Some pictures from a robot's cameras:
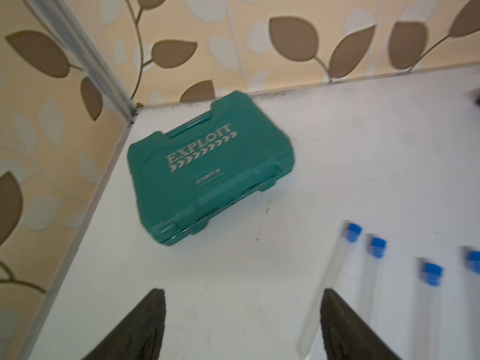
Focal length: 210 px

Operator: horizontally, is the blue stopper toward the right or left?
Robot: Right
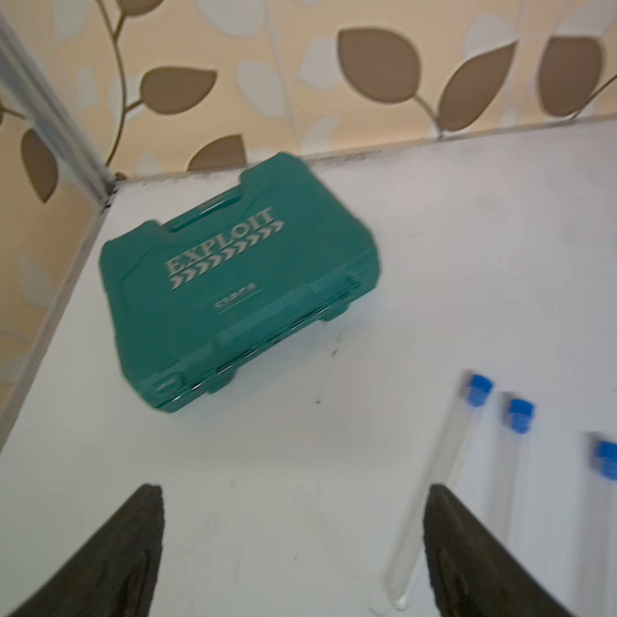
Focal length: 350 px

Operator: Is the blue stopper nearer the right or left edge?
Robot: Right
